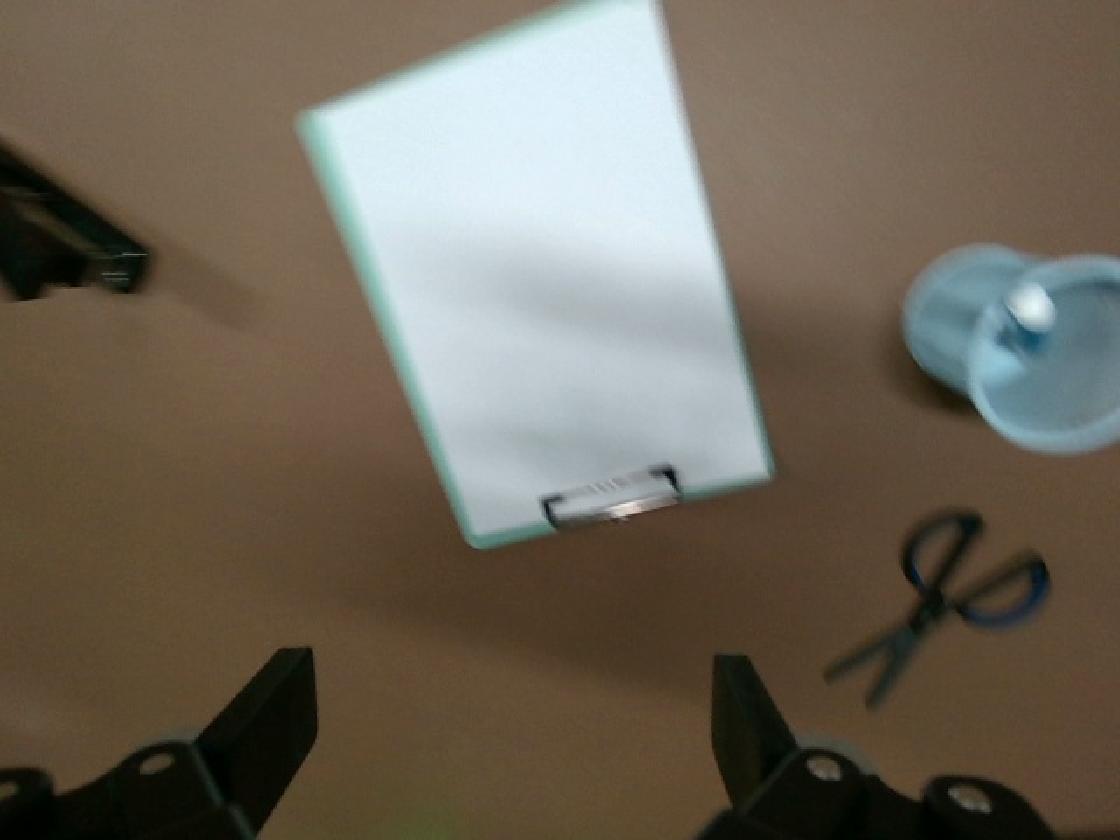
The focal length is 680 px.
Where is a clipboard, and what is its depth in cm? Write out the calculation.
Position in the image: (511, 182)
Opposite edges: (472, 43), (598, 520)
Size in pixels = √((598 − 472)² + (520 − 43)²) = 493 px
Physical size ≈ 31.0 cm
Depth = focal length × physical size ÷ size in pixels = 680 × 31.0 ÷ 493 = 42.8 cm
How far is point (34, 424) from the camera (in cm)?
51.1
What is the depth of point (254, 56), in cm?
41.1
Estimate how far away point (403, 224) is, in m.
0.431
